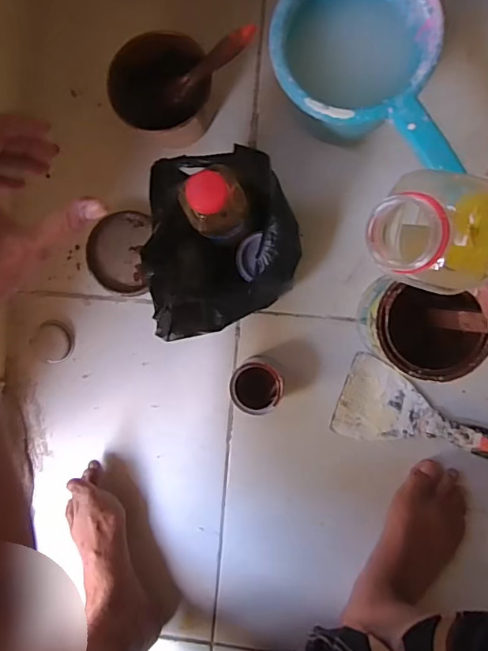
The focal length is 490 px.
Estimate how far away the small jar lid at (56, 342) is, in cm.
58.6
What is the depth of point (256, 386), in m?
0.517
